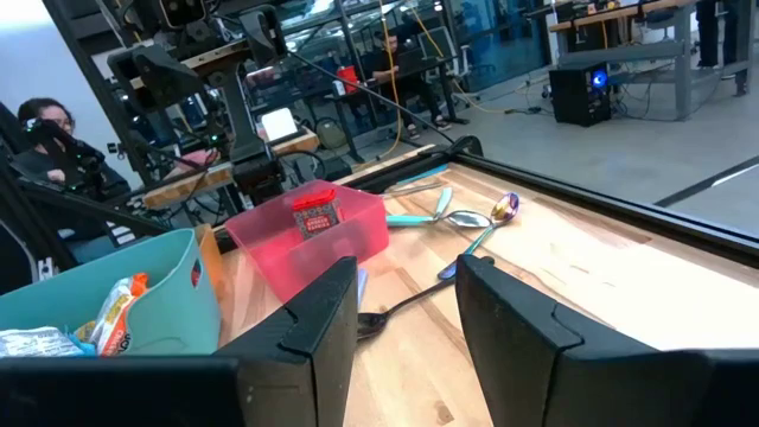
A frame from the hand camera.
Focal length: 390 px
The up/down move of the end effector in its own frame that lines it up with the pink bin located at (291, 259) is 15.9 cm down.
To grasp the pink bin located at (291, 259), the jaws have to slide left.
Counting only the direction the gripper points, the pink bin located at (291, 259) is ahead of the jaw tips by 31.4 cm.
